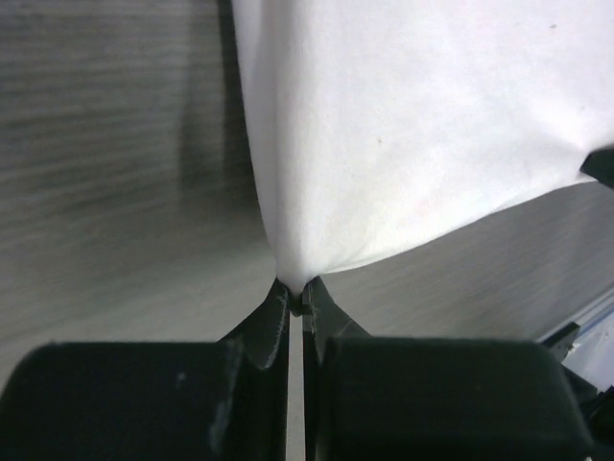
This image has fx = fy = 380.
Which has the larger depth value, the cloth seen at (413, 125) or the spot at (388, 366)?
the cloth seen at (413, 125)

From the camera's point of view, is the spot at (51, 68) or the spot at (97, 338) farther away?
the spot at (97, 338)

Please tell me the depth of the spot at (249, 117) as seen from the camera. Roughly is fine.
0.13 m

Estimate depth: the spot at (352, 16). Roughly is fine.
0.13 m

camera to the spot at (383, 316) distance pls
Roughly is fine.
0.24 m

